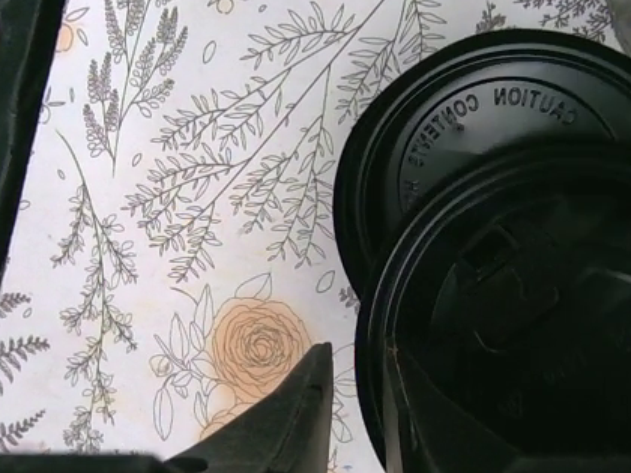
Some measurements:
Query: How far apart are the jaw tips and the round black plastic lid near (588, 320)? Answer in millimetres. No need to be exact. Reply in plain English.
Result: The gap is 57 mm.
